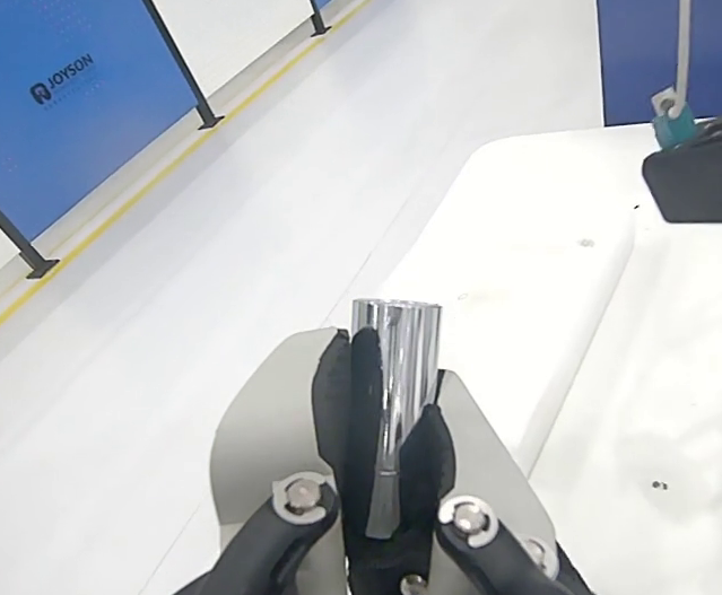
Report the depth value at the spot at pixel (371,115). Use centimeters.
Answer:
280.6 cm
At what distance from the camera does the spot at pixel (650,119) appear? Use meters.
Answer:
0.777 m
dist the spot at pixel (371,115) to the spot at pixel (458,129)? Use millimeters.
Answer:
610 mm
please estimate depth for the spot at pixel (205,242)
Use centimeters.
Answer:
240.1 cm
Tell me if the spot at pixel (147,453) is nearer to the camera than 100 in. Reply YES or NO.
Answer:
YES
